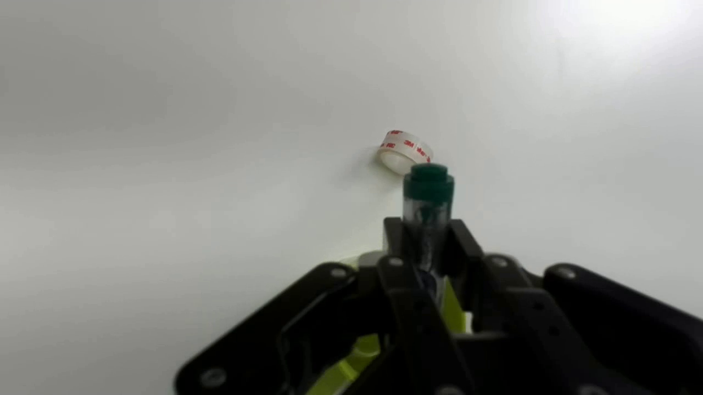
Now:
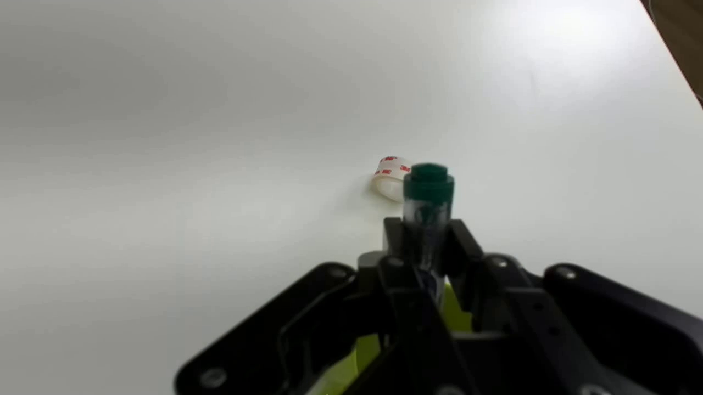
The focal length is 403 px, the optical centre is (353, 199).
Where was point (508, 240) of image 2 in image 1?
[510, 222]
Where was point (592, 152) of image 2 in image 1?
[615, 139]
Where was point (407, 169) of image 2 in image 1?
[412, 144]
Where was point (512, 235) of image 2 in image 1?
[515, 217]
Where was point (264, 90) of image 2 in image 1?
[278, 56]
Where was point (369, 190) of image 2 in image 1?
[374, 161]
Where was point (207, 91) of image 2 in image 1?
[222, 54]
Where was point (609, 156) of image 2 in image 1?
[633, 144]
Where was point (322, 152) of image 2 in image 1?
[330, 122]
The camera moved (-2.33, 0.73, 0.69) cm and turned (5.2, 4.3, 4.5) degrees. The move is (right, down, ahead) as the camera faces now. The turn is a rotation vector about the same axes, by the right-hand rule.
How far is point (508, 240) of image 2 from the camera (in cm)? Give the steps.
In image 1: (510, 222)
Lens distortion: small
Without the rotation = (510, 222) rotated by (-5.2, -4.3, -4.5) degrees = (480, 247)
Disparity in x = 480 - 508 = -28 px
Pixels from centre = 480 - 353 = 127 px
Depth = (focal length * move right - pixels from centre * move ahead) / disparity = (403 * (-2.33) - 127 * 0.69) / (-28) = (-938.99 - 87.63) / (-28) = -1026.62 / (-28) = 36.7 cm
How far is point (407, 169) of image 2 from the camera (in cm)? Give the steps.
In image 1: (412, 144)
Lens distortion: small
Without the rotation = (412, 144) rotated by (-5.2, -4.3, -4.5) degrees = (378, 178)
Disparity in x = 378 - 407 = -29 px
Pixels from centre = 378 - 353 = 25 px
Depth = (focal length * move right - pixels from centre * move ahead) / disparity = (403 * (-2.33) - 25 * 0.69) / (-29) = (-938.99 - 17.25) / (-29) = -956.24 / (-29) = 33.0 cm
